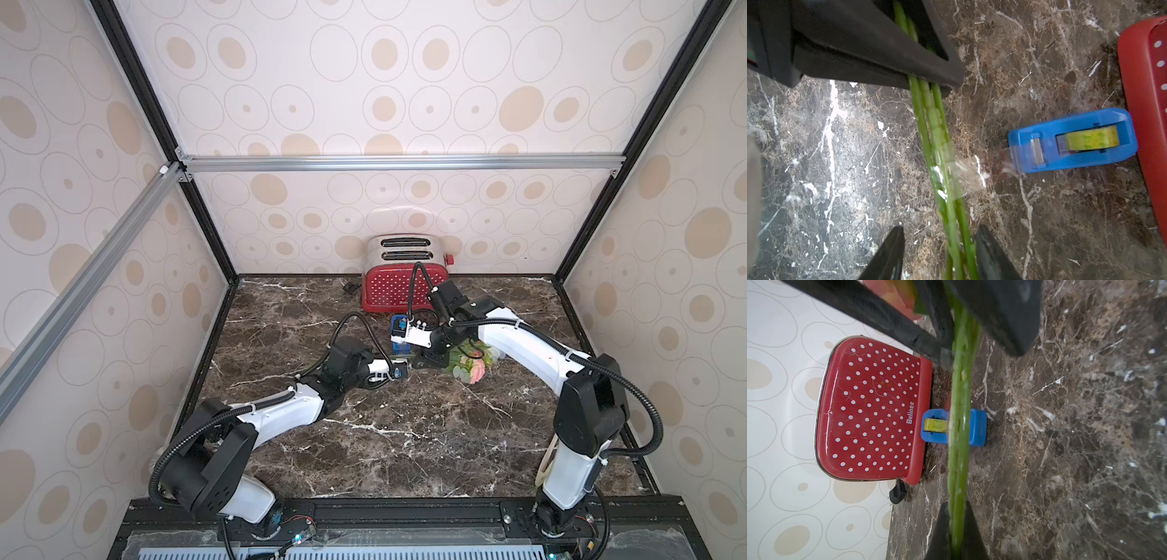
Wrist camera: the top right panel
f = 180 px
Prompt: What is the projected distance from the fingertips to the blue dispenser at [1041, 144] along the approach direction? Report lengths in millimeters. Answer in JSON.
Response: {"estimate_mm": 104}

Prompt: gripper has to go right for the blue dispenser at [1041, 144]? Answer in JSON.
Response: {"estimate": true}

